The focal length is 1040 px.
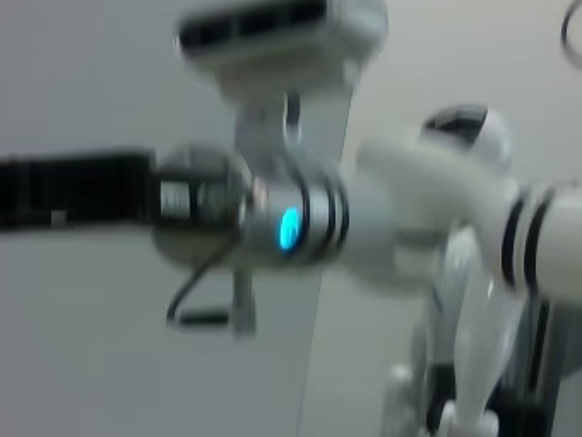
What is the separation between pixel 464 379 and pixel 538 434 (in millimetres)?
226

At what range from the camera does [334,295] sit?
108.12 inches

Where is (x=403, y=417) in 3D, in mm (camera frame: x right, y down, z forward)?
(255, 453, 2386)

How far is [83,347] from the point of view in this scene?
83.9 centimetres

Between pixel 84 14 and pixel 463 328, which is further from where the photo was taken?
pixel 463 328

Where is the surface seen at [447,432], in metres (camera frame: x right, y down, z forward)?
(0.285, 0.393, 1.924)

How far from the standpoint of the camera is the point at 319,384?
2.74 metres

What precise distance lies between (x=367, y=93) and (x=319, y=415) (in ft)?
2.80

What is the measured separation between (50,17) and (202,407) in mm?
340

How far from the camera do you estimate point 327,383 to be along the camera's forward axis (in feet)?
8.98

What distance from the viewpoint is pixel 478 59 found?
2767 mm

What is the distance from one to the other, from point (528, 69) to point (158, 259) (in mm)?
2091

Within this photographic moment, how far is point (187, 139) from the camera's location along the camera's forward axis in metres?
0.84

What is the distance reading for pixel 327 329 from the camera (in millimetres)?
2744

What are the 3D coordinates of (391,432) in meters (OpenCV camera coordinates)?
(0.231, 0.495, 2.416)

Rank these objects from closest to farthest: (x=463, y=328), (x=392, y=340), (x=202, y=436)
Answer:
(x=202, y=436) < (x=463, y=328) < (x=392, y=340)

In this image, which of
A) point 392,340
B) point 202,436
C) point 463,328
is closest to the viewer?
point 202,436

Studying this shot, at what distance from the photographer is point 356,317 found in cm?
274.1

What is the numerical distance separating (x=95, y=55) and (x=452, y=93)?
6.599ft

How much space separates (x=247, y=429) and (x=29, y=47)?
1.176ft

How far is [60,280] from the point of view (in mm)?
843

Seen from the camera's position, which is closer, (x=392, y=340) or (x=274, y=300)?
(x=274, y=300)
